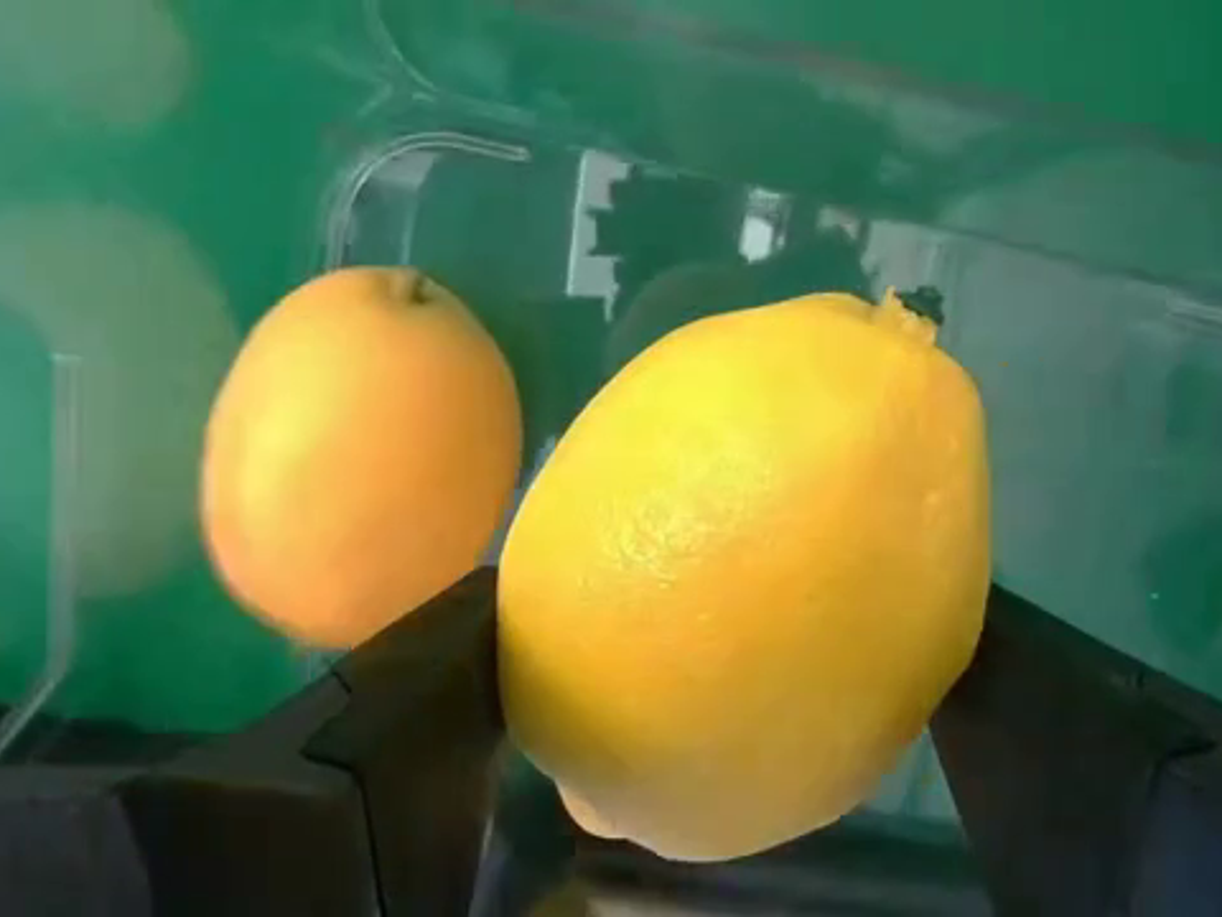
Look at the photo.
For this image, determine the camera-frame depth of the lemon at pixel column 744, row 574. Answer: Estimated at 7.5cm.
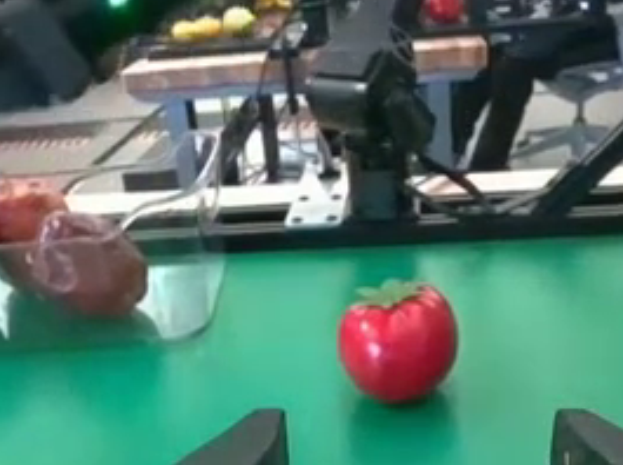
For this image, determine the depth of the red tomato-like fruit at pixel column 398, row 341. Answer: Estimated at 41.4cm.
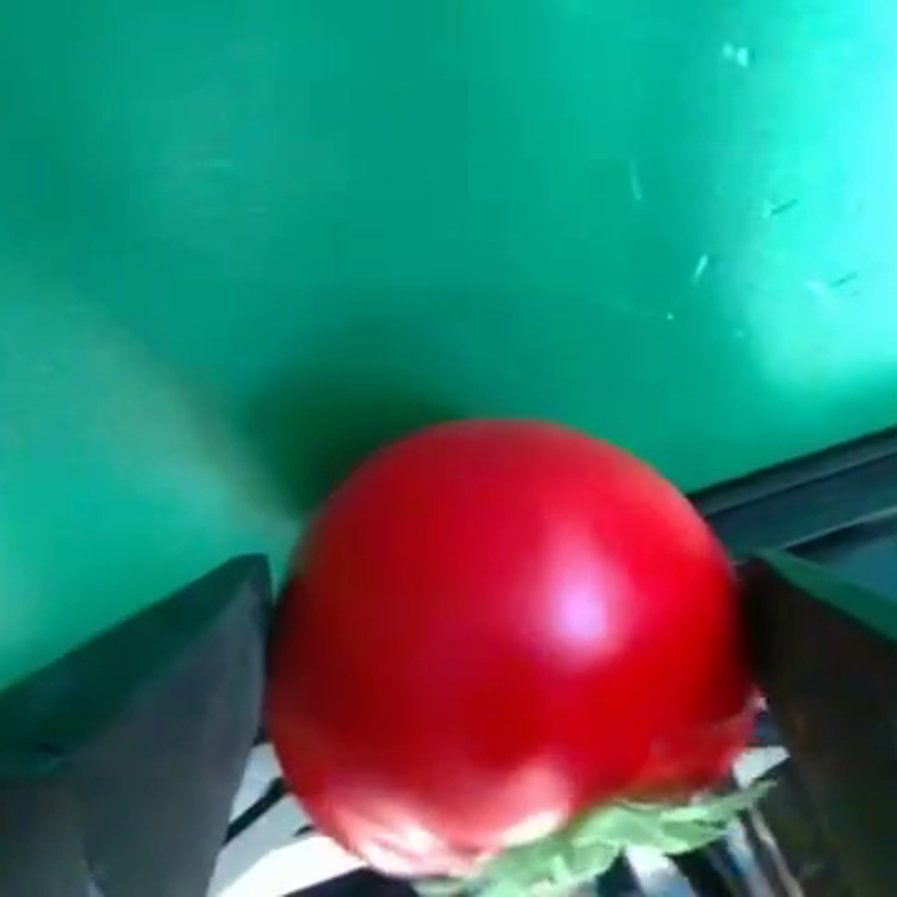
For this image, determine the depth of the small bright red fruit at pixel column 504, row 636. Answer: Estimated at 8.8cm.
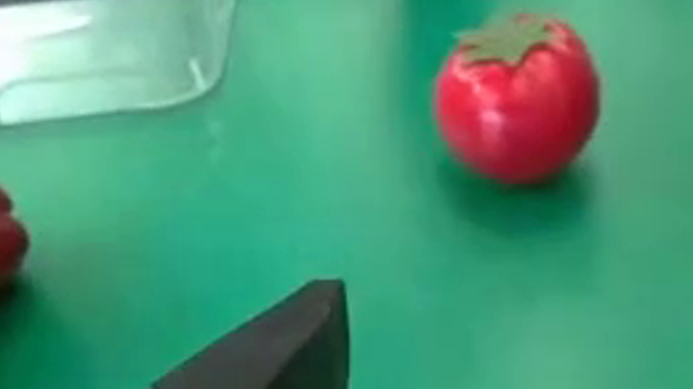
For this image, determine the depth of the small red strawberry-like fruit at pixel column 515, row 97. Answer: Estimated at 33.2cm.
